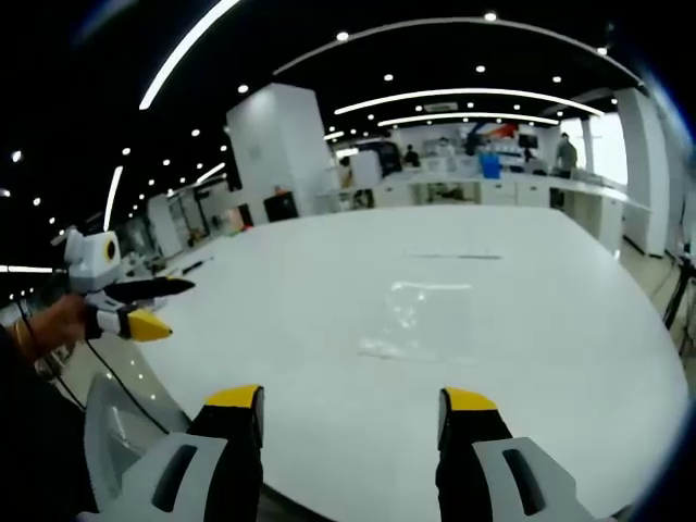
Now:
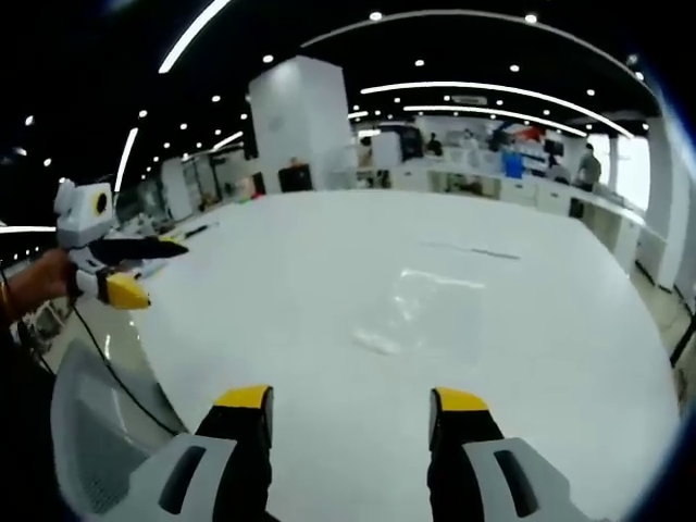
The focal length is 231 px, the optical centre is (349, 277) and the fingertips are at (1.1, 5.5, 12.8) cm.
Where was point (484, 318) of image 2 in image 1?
[475, 315]
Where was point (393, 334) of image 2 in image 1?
[394, 341]
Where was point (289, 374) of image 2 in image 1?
[299, 387]
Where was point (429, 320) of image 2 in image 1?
[425, 324]
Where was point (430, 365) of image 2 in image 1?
[433, 366]
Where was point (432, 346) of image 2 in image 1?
[431, 348]
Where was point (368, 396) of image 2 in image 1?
[377, 397]
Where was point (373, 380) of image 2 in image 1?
[380, 383]
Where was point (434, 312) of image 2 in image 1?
[428, 316]
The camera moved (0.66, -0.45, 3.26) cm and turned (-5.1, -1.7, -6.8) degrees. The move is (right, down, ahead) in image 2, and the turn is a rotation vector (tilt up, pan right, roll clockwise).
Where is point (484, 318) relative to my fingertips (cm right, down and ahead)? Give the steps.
Same point in image 1: (475, 315)
Lens distortion: too large to triangulate
Estimated depth ≈ 30.1 cm
Right of the camera ≈ 20.4 cm
Down from the camera ≈ 6.1 cm
From the fingertips = (right, down, depth) − fingertips = (20.4, 6.1, 30.1) − (1.1, 5.5, 12.8) = (19.3, 0.6, 17.3) cm
Between the fingers? no
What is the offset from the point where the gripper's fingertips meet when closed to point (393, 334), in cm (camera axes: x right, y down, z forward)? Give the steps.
Same point in image 1: (394, 341)
Lens distortion: small
With the camera's turn undone = (394, 341) rotated by (5.1, 1.7, 6.8) degrees = (394, 325)
Disparity in y = 325 − 334 = -9 px, too small to triangulate
Estimated depth ≈ 30.3 cm
Right of the camera ≈ 6.0 cm
Down from the camera ≈ 7.8 cm
From the fingertips = (right, down, depth) − fingertips = (6.0, 7.8, 30.3) − (1.1, 5.5, 12.8) = (4.9, 2.3, 17.5) cm
Between the fingers? no
